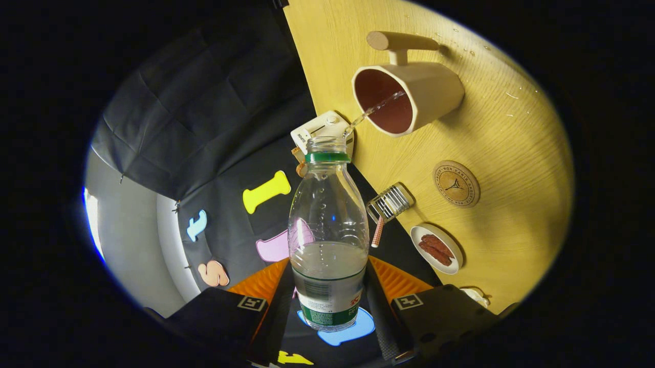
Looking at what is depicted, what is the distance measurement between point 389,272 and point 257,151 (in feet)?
3.608

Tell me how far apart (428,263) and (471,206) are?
17.72 inches

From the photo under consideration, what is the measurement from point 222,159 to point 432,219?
1.198 m

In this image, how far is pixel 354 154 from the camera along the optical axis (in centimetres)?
57.9

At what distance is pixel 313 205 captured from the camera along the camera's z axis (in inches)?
4.14

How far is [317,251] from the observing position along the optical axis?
10.1cm

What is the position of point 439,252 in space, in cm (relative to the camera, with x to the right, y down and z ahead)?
(26.0, 17.1, 31.9)

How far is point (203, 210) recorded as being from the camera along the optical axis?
3.031 ft

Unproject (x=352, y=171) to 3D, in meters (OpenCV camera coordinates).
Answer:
(0.090, -0.095, 0.731)

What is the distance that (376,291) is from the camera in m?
0.083

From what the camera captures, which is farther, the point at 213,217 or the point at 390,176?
the point at 213,217

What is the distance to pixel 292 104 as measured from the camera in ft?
2.802

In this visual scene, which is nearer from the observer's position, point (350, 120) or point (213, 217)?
point (350, 120)

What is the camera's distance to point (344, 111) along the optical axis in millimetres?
434

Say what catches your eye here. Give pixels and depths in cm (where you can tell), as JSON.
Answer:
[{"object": "small wire rack", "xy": [390, 202]}, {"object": "white dish", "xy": [436, 248], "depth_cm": 32.8}, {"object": "striped straw", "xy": [377, 232]}, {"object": "clear plastic bottle", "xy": [327, 225]}, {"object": "beige cup", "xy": [409, 97]}, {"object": "white box", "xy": [322, 130], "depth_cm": 41.6}]

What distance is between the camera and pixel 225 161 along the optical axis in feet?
3.193

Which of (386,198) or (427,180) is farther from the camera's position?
(386,198)

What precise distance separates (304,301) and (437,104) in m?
0.211
